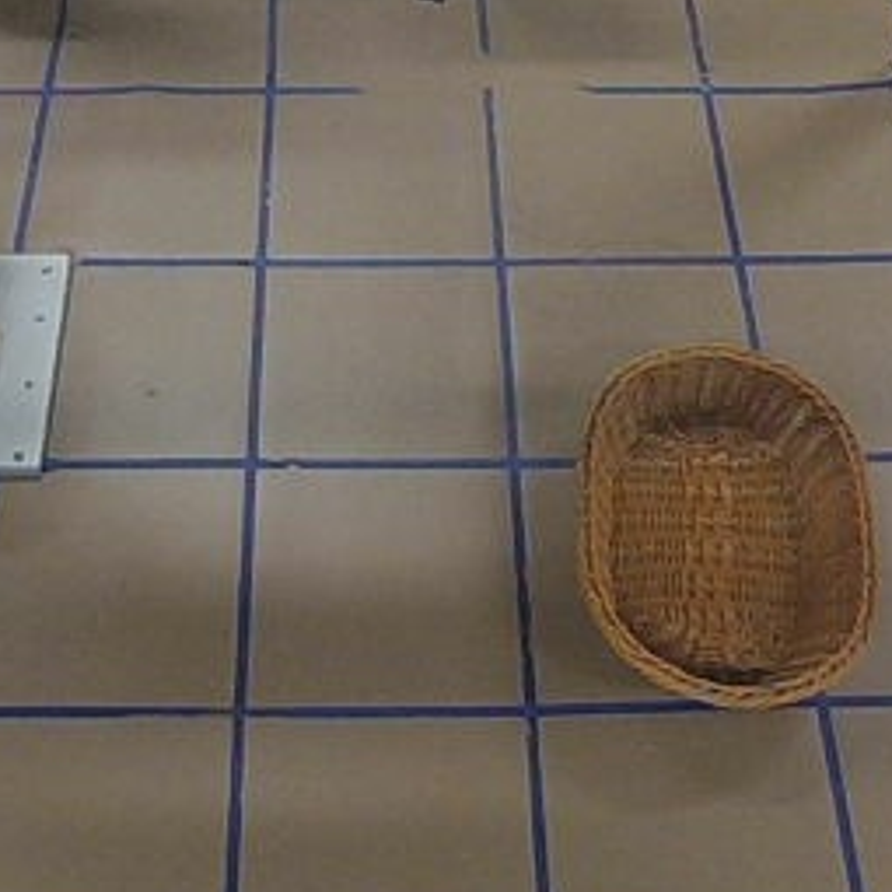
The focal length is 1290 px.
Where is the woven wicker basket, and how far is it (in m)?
(729, 526), 1.126 m
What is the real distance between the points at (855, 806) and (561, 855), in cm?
23.8
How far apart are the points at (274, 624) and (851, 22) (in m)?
0.979
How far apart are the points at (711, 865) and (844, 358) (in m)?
0.521
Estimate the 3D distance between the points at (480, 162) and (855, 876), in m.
0.796
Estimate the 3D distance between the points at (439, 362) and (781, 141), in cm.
47.7
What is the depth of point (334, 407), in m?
1.217
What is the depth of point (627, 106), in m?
1.405
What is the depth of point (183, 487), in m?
1.173
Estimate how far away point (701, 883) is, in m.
0.992
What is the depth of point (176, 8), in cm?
149.7
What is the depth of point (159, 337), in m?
1.259
